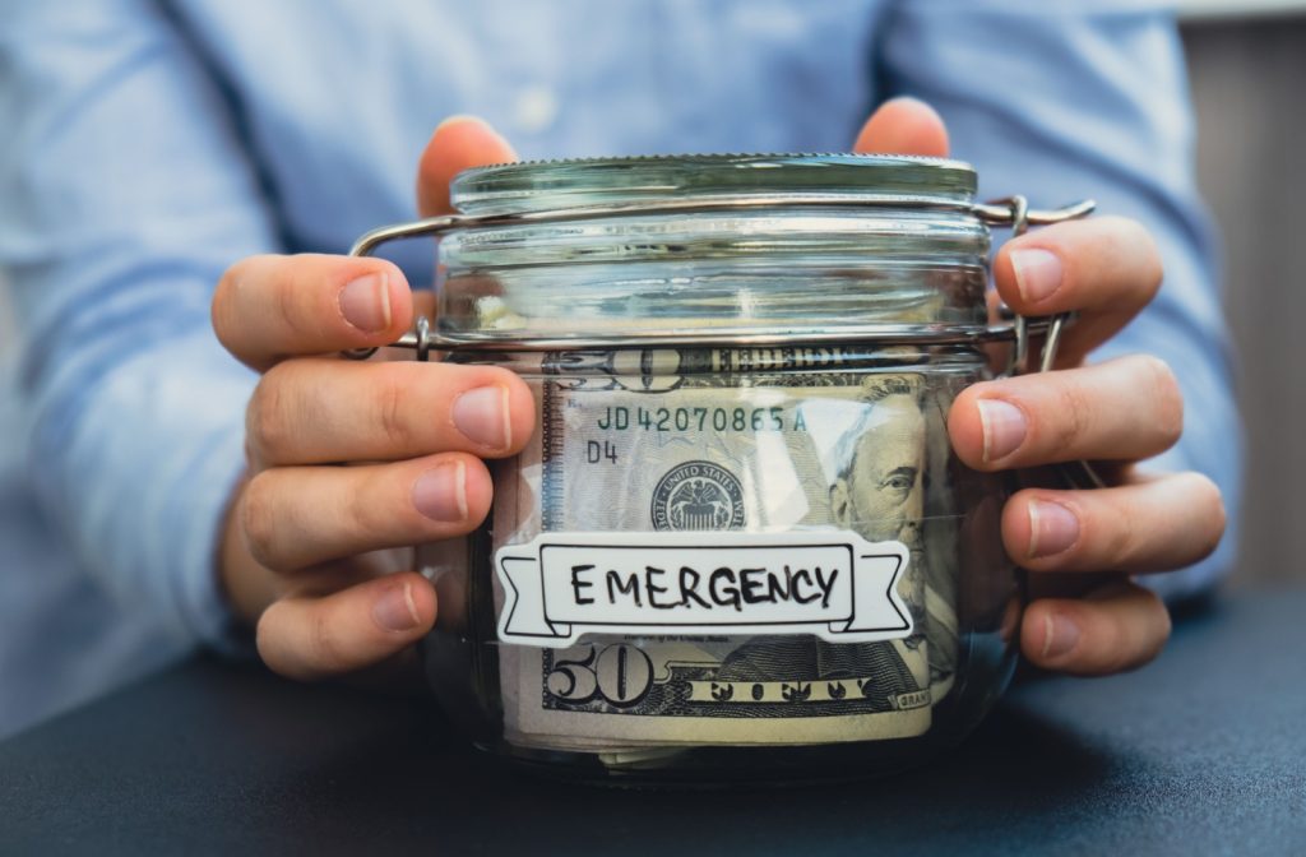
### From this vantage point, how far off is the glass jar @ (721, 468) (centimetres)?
~30 cm.

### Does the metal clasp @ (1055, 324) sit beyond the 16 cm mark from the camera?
Yep.

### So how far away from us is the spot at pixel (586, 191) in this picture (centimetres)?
~31 cm.

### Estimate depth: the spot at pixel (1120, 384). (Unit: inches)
~14 in.

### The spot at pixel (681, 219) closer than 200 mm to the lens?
Nope.

